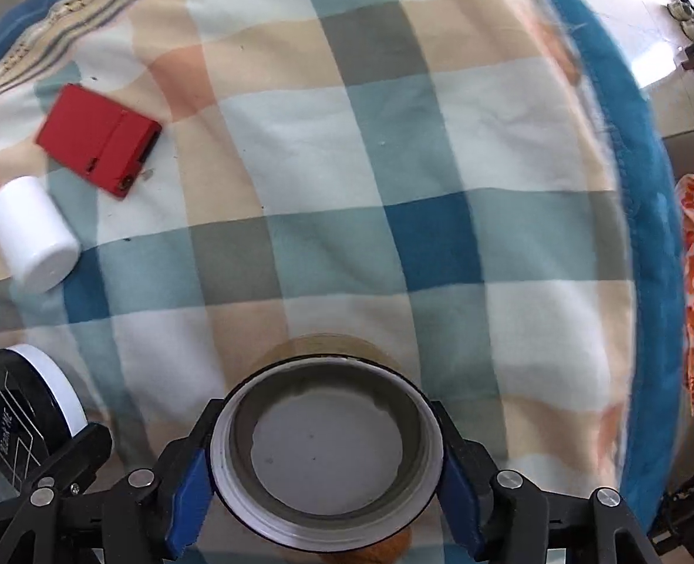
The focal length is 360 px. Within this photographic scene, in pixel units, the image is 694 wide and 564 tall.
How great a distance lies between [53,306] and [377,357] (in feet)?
0.466

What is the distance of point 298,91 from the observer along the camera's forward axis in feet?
0.354

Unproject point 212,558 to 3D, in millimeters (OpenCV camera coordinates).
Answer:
(-62, 130, 125)

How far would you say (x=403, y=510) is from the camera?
88 mm

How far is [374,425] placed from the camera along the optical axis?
97mm

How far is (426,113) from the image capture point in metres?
0.104

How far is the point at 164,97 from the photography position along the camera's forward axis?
0.113 m

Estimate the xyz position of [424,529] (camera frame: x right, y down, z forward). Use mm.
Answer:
(33, 99, 120)

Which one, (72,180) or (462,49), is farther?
(72,180)

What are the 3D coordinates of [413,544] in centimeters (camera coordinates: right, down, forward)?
(3.0, 10.9, 12.1)

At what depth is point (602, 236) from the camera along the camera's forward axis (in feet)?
0.320

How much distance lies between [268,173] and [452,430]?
98 millimetres

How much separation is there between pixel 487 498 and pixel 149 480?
0.264 ft

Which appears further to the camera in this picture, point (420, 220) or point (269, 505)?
point (420, 220)

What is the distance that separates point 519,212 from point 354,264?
0.183ft

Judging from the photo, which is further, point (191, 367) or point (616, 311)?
point (191, 367)

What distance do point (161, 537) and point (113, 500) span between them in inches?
0.59

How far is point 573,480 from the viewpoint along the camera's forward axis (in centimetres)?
11.0

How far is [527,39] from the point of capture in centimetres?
9.1

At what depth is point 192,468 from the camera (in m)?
0.077

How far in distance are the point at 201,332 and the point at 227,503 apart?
6.0 centimetres
